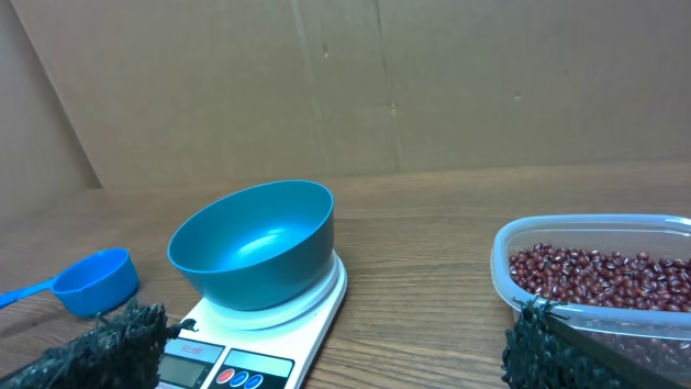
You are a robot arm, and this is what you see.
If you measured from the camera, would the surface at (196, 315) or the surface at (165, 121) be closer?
The surface at (196, 315).
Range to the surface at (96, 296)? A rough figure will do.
42 cm.
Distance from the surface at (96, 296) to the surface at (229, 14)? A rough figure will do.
49 cm.
